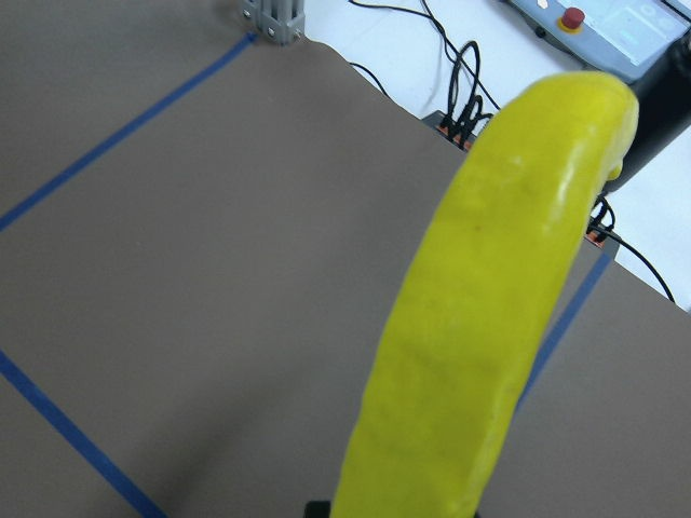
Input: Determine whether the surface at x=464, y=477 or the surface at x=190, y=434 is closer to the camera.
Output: the surface at x=464, y=477
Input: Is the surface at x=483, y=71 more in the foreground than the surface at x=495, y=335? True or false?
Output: false
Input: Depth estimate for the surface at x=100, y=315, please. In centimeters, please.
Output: 38.1cm
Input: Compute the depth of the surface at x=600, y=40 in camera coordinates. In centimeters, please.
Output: 73.6cm
